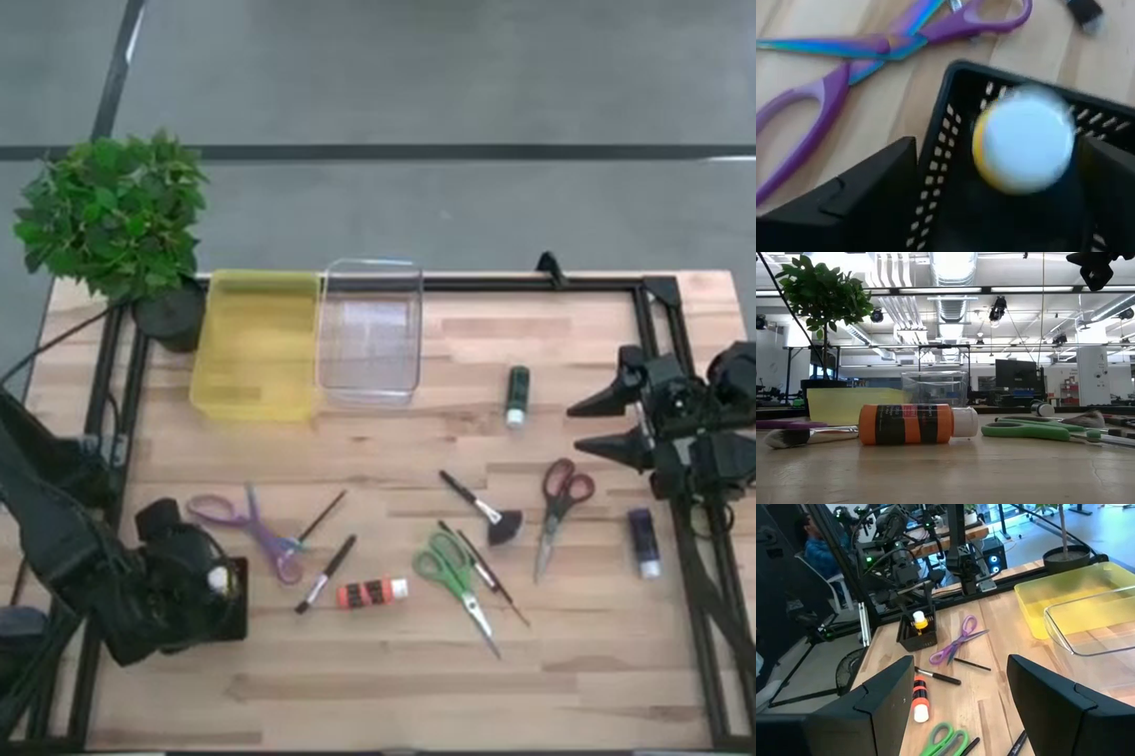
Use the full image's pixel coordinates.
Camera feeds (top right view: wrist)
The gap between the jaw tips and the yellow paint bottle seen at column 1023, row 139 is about 0.019m.
